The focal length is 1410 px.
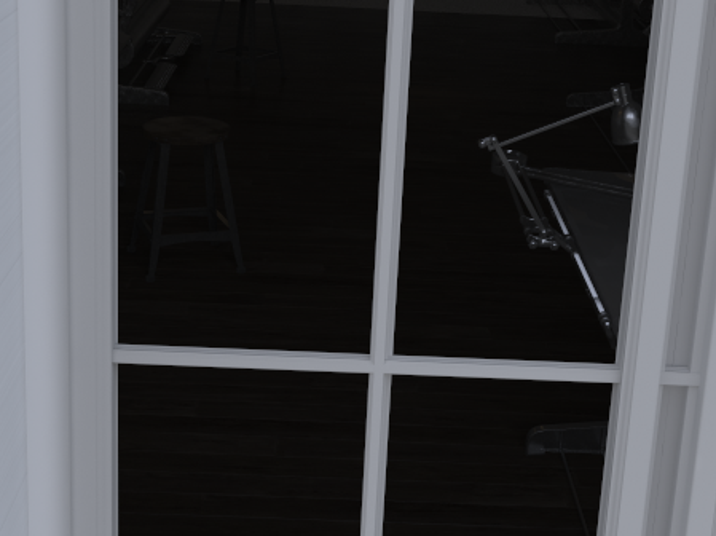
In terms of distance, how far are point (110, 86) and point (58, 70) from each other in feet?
0.19

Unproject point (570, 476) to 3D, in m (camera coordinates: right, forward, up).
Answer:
(0.56, 3.78, -0.55)

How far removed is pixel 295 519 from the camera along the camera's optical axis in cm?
355

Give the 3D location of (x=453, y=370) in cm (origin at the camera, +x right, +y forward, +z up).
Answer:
(10, 153, -11)

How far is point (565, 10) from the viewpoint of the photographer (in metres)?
11.3

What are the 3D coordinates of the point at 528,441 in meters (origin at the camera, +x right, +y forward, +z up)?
(0.47, 3.91, -0.47)

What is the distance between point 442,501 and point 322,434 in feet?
1.55

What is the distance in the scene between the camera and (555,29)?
10.4 m

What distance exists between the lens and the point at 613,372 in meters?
1.53

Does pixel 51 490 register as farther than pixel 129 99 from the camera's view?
No

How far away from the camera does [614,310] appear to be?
2.81 metres

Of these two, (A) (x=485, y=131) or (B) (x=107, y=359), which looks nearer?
(B) (x=107, y=359)

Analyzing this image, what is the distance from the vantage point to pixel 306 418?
4.07 meters

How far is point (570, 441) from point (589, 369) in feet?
8.09

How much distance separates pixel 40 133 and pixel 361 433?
2693 millimetres

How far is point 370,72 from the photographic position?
8.61 meters

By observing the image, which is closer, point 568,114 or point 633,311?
point 633,311

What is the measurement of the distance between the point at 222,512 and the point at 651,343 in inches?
87.5

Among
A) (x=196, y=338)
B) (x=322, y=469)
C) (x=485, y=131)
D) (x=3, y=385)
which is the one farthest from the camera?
(x=485, y=131)

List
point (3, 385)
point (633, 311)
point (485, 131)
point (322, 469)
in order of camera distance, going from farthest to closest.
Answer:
point (485, 131)
point (322, 469)
point (633, 311)
point (3, 385)

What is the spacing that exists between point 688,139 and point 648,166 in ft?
0.16

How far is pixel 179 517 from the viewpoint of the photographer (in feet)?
11.6

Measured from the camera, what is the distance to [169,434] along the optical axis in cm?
394
